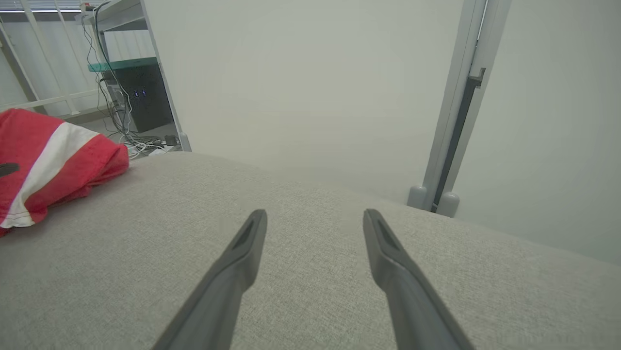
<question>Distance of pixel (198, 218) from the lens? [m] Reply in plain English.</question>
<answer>The distance from the camera to pixel (198, 218) is 0.285m.</answer>
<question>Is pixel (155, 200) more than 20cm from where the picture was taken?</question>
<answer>Yes</answer>
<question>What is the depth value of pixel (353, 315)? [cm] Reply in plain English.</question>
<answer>The range from the camera to pixel (353, 315) is 17.2cm.</answer>
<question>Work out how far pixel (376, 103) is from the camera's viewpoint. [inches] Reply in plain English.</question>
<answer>Along the camera's viewing axis, pixel (376, 103) is 22.2in out.</answer>
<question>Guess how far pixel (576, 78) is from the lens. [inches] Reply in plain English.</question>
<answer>Pixel (576, 78) is at a depth of 14.5in.</answer>
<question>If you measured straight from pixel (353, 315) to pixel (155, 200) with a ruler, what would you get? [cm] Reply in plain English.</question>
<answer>The actual distance between pixel (353, 315) and pixel (155, 200) is close to 30.1cm.</answer>
